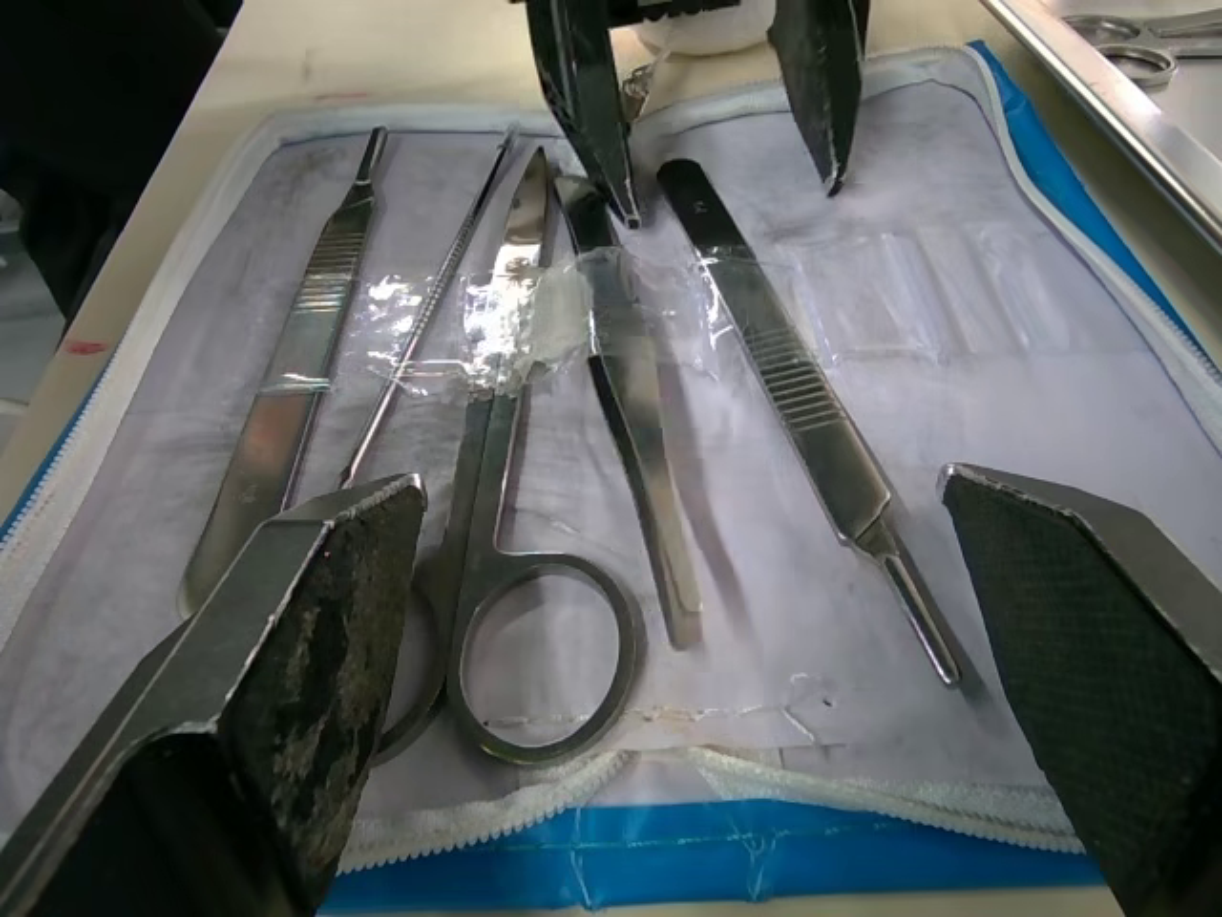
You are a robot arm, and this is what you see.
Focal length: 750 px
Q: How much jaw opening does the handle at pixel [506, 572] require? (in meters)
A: 0.023
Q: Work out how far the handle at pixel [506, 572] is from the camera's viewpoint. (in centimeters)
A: 9.9
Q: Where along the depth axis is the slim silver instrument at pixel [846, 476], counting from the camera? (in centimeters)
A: 10.1
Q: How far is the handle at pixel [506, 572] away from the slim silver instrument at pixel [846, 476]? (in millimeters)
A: 48
